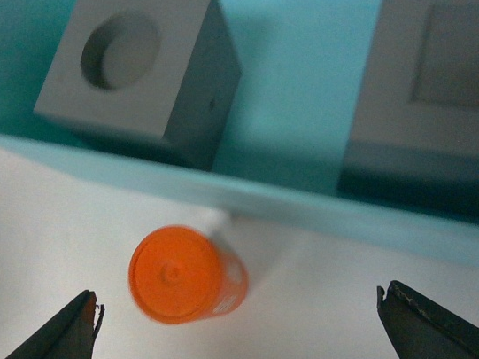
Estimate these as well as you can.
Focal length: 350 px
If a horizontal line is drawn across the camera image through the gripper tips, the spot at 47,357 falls below it.
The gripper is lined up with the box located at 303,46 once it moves 7.1 cm to the right and 4.7 cm up.
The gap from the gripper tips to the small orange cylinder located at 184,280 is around 6.7 cm.
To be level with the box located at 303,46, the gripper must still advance 21.4 cm.
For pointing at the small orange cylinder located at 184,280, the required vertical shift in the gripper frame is down.
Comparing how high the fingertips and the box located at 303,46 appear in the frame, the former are lower.
